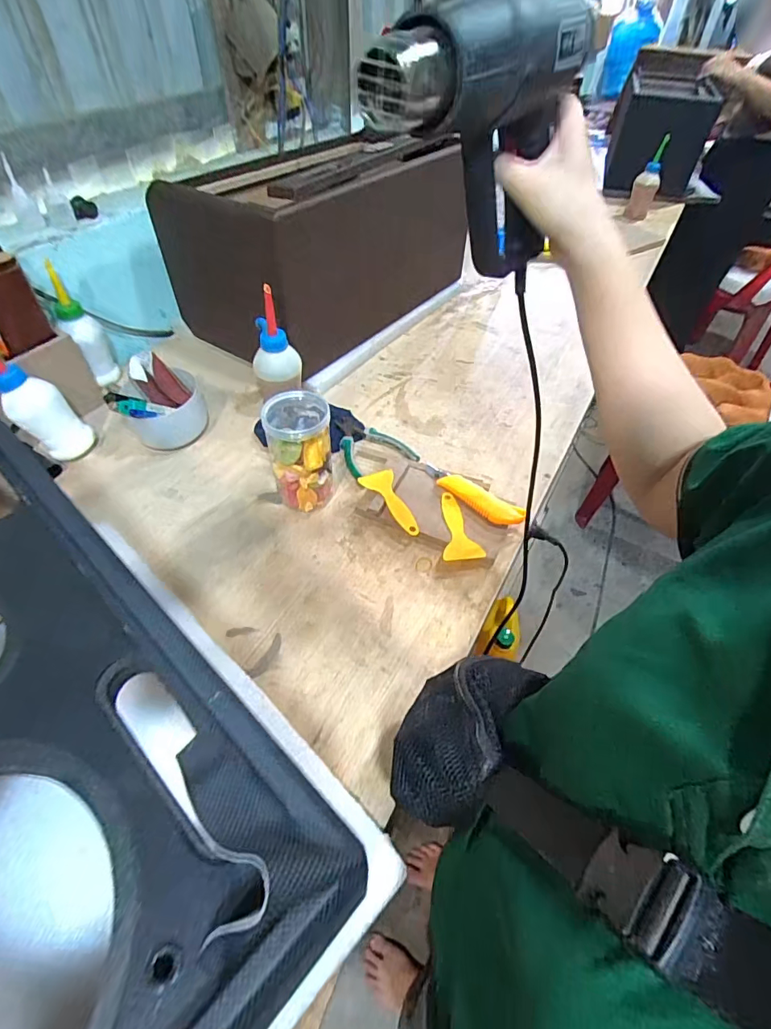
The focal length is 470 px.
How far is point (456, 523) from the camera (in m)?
0.650
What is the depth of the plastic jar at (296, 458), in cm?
64.8
